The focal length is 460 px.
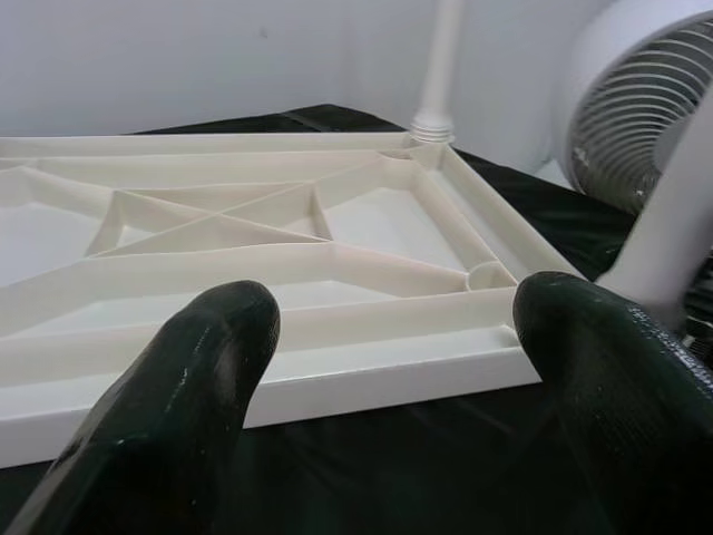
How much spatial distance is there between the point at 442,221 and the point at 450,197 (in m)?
0.039

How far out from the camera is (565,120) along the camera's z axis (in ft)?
1.546

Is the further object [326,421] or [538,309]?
[326,421]

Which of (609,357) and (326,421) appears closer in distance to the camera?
(609,357)

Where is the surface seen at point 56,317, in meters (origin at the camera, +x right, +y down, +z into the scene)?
(-0.156, 0.025, 0.232)

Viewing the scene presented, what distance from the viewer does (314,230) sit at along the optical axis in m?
0.323

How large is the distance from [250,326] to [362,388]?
134 millimetres

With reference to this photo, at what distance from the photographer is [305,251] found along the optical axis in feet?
0.871

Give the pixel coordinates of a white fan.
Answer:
(641, 100)

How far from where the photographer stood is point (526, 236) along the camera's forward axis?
0.289 meters

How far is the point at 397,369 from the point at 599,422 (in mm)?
138

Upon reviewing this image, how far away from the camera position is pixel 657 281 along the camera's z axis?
0.240 meters

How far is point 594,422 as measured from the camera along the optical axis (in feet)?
0.242

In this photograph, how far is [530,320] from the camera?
94mm

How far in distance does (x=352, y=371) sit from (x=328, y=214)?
0.564 feet

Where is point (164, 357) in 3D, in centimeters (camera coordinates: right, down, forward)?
(-2.8, 1.3, 6.6)

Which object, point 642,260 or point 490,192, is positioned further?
point 490,192

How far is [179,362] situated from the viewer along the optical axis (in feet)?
0.213
